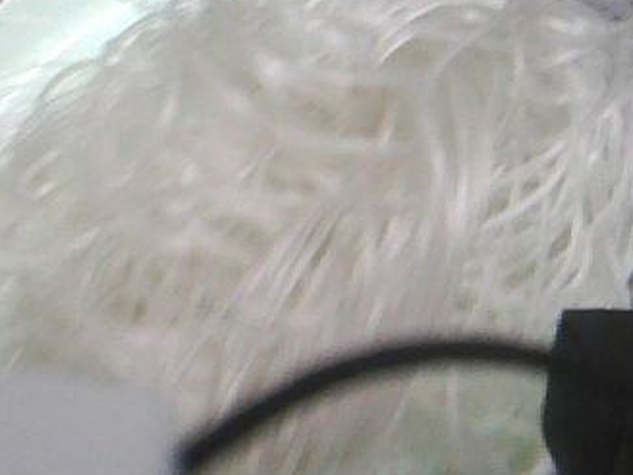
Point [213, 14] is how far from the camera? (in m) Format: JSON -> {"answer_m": 0.178}
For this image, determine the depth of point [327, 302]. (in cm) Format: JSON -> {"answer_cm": 17.7}
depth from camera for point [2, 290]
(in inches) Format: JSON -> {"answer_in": 7.7}
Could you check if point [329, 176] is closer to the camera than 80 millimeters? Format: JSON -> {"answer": false}
